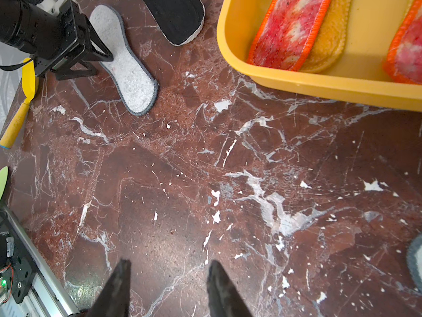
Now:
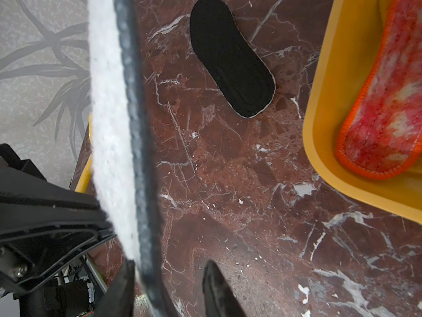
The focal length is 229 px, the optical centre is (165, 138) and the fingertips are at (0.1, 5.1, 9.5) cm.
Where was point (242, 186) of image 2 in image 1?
[171, 111]
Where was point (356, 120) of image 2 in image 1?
[264, 32]
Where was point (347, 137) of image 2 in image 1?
[256, 47]
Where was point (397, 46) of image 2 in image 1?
out of view
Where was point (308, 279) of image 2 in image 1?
[220, 183]
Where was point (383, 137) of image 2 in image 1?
[283, 44]
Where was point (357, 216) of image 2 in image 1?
[262, 120]
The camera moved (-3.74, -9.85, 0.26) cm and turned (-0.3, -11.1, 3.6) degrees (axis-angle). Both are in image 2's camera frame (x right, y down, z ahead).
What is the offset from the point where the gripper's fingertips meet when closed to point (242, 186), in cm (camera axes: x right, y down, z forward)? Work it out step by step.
In image 1: (171, 111)
Lens distortion: small, but non-square pixels can throw off triangulation
Depth ≈ 31.0 cm
Right of the camera ≈ 10.4 cm
Down from the camera ≈ 6.0 cm
From the fingertips = (right, down, depth) − fingertips = (10.4, 6.0, 31.0) − (0.1, 5.1, 9.5) = (10.3, 0.9, 21.5) cm
Would closing now pinch that exact spot? no
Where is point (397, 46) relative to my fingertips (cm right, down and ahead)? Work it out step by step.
In image 1: out of view, so can't triangulate
Depth ≈ 20.2 cm
Right of the camera ≈ 20.5 cm
Down from the camera ≈ -7.6 cm
From the fingertips = (right, down, depth) − fingertips = (20.5, -7.6, 20.2) − (0.1, 5.1, 9.5) = (20.4, -12.7, 10.7) cm
Would closing now pinch that exact spot? no
